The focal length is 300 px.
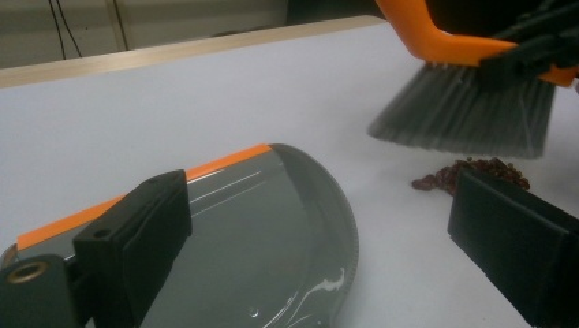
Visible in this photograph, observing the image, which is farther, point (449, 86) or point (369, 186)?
point (369, 186)

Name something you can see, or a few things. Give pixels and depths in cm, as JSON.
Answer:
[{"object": "pan", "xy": [273, 233], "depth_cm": 19.6}, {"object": "grey bristles", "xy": [466, 115], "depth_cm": 19.8}]

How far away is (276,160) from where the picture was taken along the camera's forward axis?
0.242m

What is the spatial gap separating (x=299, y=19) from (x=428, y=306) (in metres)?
1.608

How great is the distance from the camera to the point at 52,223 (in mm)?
180

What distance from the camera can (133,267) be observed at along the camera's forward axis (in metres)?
0.065

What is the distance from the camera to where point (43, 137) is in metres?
0.241

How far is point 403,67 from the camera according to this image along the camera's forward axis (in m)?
0.433

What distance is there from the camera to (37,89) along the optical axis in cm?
28.9

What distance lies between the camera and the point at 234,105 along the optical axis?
0.307 metres

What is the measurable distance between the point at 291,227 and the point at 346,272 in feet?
0.148

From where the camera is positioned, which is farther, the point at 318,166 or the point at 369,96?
the point at 369,96

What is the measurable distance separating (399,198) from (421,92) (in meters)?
0.084

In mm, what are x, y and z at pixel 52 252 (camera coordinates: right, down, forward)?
(-132, 49, 163)

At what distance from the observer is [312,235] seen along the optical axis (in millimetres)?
197

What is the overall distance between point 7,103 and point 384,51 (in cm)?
47.6

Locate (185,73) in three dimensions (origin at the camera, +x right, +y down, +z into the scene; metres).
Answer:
(-0.123, -0.107, 0.348)

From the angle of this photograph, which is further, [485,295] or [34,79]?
[34,79]
